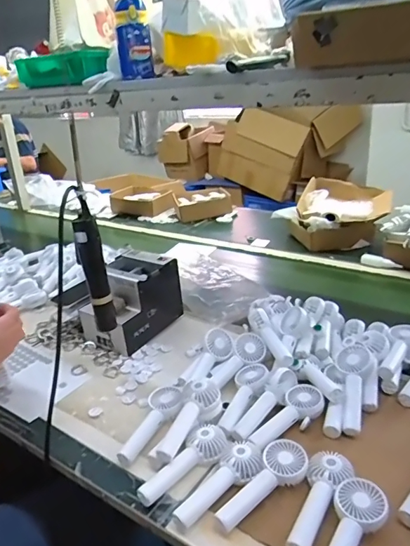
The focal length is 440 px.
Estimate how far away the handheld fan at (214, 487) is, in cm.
56.2
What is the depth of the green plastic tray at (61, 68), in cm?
99.6
